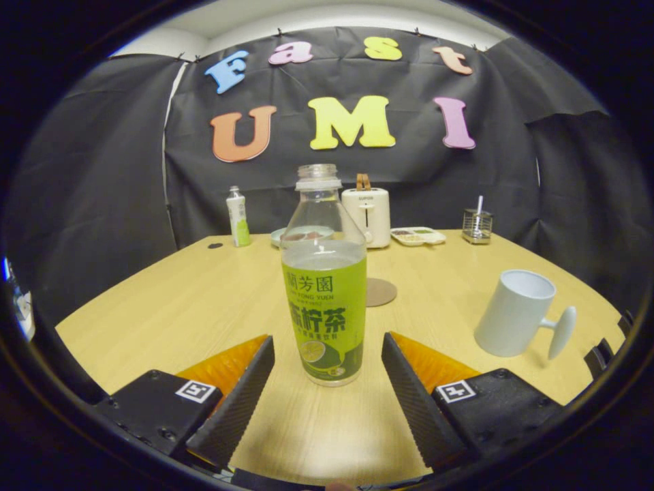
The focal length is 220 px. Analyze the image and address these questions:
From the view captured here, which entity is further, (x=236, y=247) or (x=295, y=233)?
(x=236, y=247)

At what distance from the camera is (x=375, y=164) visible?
74.8 cm

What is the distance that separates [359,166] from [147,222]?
0.92 meters

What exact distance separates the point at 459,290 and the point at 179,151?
1140 millimetres

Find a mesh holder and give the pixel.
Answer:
(477, 225)

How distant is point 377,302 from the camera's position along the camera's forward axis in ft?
0.96

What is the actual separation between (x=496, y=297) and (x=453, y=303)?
0.11m

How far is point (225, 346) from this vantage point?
0.21 metres

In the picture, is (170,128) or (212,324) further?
(170,128)

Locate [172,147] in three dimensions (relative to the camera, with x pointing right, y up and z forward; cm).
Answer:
(-72.6, 52.8, 72.3)

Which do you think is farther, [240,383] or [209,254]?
[209,254]

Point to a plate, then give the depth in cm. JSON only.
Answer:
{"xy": [298, 235], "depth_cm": 12.1}

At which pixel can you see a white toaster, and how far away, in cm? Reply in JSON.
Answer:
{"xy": [366, 215], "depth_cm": 50.8}

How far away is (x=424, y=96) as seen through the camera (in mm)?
627

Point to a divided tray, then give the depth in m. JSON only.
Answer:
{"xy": [417, 236], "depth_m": 0.585}

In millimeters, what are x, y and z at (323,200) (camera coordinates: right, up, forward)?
(-2, 30, 127)

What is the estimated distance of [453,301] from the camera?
271 millimetres

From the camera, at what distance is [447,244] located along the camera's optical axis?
21.96 inches

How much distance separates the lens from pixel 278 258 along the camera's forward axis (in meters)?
0.52

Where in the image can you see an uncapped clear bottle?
[324,286]

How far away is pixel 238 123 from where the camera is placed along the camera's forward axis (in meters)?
0.72

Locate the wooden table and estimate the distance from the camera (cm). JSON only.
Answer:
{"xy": [176, 307], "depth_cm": 28.3}

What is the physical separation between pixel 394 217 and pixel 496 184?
20.38 inches
